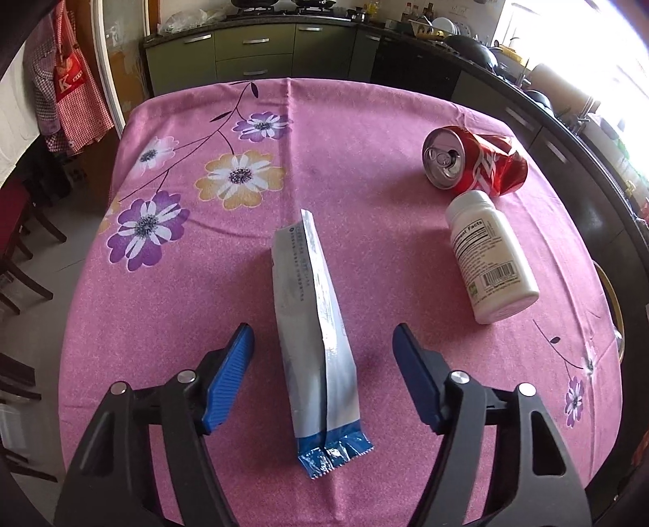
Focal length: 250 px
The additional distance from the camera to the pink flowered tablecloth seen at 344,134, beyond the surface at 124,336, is one hundred nineteen millimetres.
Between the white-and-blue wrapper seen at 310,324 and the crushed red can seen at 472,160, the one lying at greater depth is the crushed red can.
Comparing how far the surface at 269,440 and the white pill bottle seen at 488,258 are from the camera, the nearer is the surface at 269,440.
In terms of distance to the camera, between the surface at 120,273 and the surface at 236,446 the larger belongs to the surface at 120,273.
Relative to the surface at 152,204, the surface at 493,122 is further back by one hundred forty-three millimetres.
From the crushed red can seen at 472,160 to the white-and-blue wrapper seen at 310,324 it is one hundred sixty-six millimetres.
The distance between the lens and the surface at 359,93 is two hundred sixty-one millimetres.
